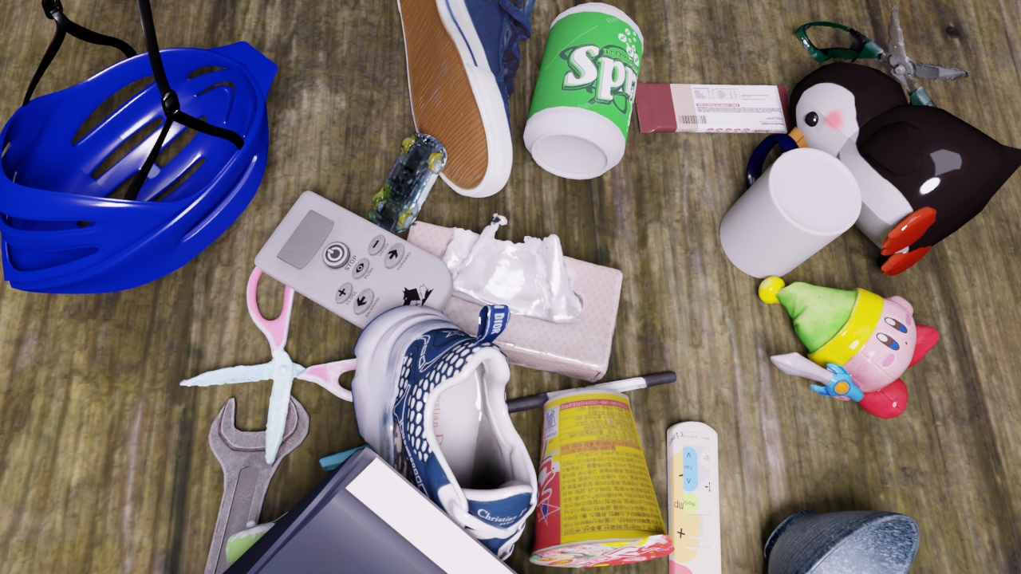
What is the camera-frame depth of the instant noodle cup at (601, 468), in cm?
53.5
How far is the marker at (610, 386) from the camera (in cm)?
59.3
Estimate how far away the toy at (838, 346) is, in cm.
61.5
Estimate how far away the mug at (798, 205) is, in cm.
63.2
